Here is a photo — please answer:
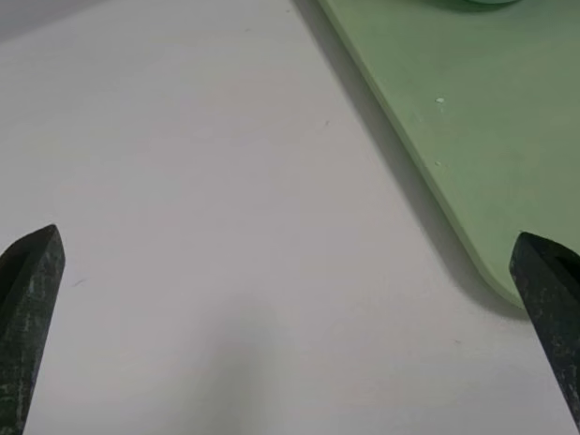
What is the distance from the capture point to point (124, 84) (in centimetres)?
27.1

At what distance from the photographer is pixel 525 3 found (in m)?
0.29

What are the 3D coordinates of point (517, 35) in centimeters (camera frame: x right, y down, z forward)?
(10.0, -8.0, 28.2)

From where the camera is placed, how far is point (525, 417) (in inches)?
8.59

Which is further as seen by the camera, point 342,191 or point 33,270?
point 342,191

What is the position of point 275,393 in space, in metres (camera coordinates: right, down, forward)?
(-0.005, 0.065, 0.219)

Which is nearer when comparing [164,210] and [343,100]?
[164,210]

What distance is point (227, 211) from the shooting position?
0.812 feet

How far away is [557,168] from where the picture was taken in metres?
0.26

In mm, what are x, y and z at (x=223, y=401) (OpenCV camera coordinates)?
(-25, 68, 217)

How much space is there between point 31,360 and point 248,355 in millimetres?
133

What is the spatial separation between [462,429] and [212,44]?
0.636 ft

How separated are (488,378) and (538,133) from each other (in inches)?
4.14

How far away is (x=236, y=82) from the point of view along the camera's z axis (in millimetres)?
273

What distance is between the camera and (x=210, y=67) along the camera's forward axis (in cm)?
27.5

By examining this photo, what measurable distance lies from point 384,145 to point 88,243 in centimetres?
12.9

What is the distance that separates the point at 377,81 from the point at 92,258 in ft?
0.45

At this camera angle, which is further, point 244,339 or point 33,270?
point 244,339

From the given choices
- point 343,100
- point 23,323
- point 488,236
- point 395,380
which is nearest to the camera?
point 23,323

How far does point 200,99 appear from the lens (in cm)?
26.8

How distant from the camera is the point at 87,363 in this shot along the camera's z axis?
0.723ft

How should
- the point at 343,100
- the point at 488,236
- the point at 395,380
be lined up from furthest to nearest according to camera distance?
1. the point at 343,100
2. the point at 488,236
3. the point at 395,380

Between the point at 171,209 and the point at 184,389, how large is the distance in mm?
74
